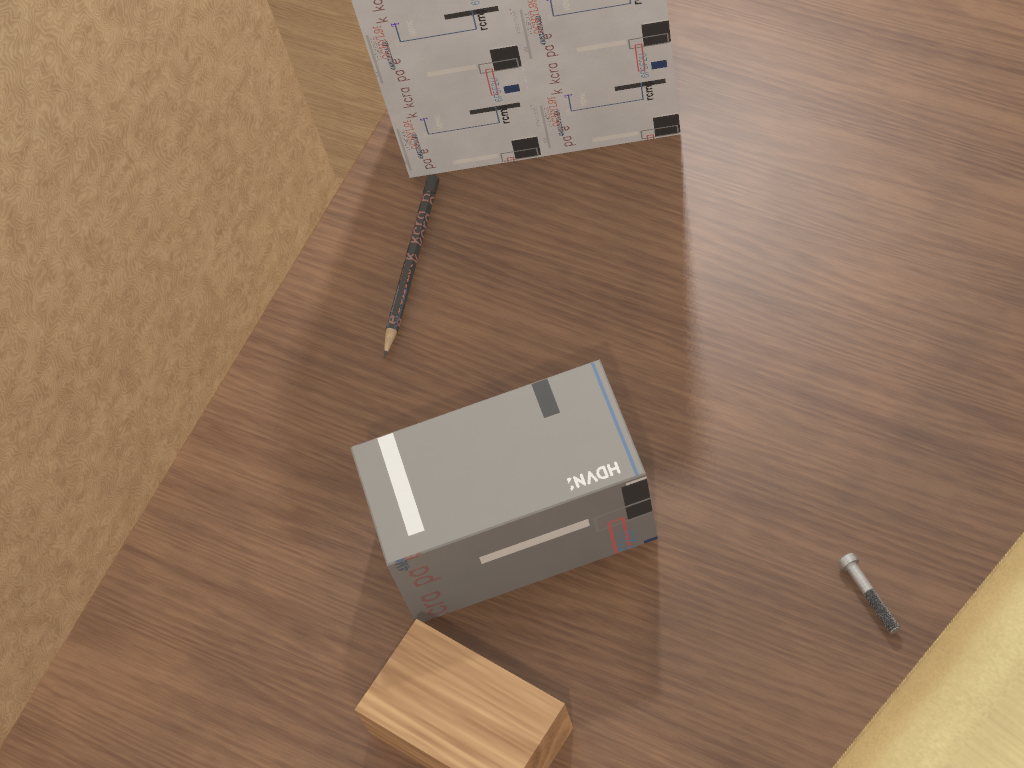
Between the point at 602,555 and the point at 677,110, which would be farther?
the point at 677,110

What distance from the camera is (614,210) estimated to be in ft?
3.376

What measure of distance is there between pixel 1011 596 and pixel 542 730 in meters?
0.472

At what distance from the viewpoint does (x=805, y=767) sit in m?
0.864

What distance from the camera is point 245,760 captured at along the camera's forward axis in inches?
35.61

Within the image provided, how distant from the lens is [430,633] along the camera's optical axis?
88.4 cm

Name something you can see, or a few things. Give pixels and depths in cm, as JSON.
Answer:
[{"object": "box", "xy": [506, 492], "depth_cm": 87.0}, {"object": "bolt", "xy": [868, 591], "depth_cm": 89.3}]

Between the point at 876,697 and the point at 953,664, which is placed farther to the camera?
the point at 876,697

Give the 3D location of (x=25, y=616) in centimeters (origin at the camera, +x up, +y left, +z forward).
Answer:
(-18.4, 38.6, 146.6)

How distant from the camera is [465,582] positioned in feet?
2.960

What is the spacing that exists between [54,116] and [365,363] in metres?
0.407

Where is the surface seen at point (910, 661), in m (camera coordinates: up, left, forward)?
(-0.132, -0.190, 0.881)

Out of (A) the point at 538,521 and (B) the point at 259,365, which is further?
(B) the point at 259,365

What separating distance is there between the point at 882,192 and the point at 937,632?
256 millimetres

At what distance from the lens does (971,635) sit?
0.405m

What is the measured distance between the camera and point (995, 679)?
0.393 m

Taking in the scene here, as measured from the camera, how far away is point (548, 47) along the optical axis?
971 millimetres

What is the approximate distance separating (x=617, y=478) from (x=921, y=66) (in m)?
0.341
